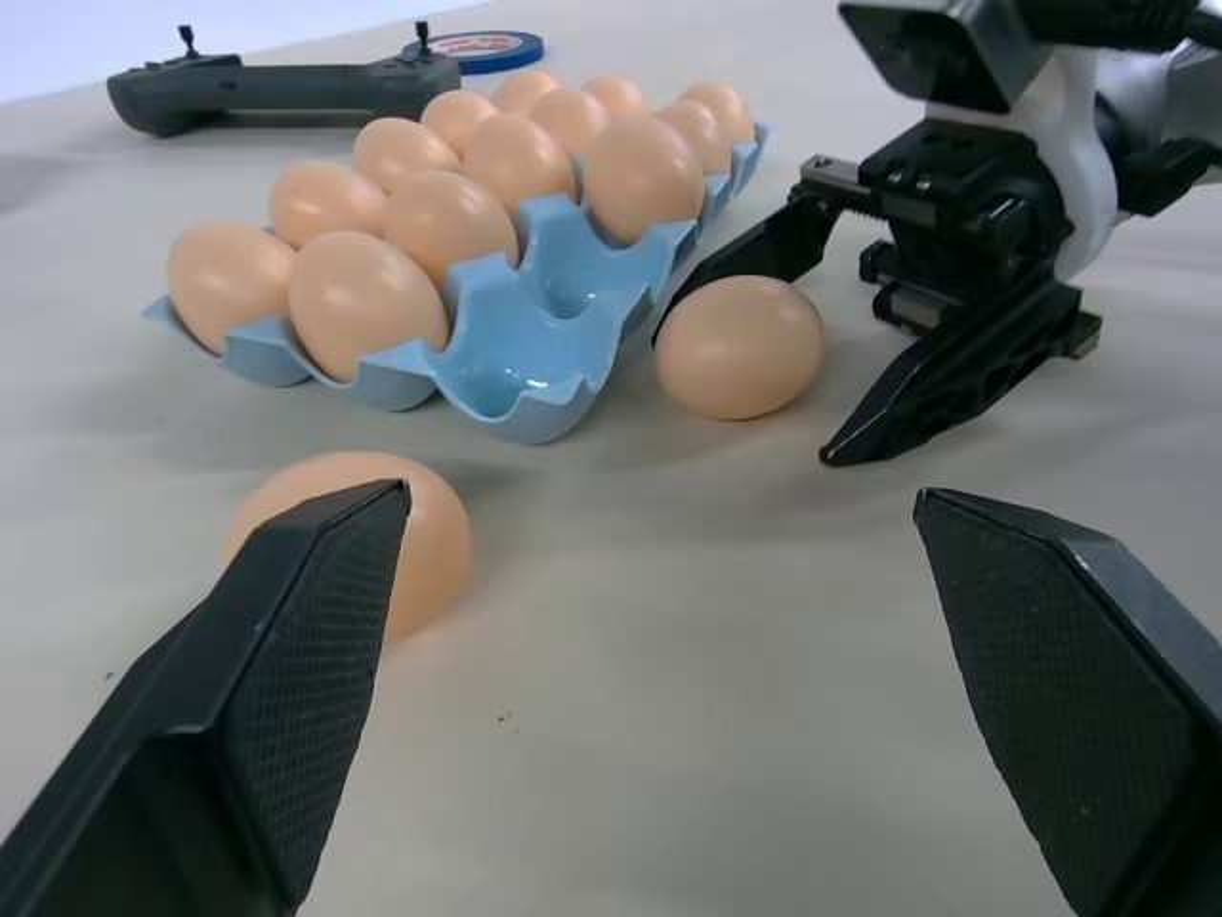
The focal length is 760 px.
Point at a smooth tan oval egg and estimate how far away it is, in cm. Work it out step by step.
Position in the image: (226, 268)
Endpoints: (176, 311), (281, 241)
Size in pixels = √((281 − 176)² + (311 − 241)²) = 126 px
Actual size ≈ 3.9 cm
Distance from the camera = focal length × actual size ÷ size in pixels = 760 × 3.9 ÷ 126 = 23.5 cm
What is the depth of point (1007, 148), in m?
0.202
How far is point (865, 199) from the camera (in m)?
0.232
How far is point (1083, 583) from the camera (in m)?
0.069
